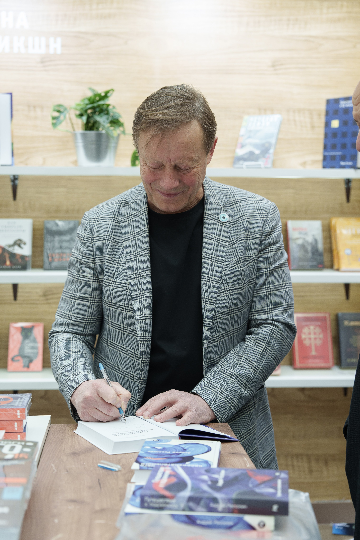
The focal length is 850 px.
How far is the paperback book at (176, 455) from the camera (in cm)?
166.9
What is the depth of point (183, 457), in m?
1.657
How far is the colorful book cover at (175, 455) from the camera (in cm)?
166.9
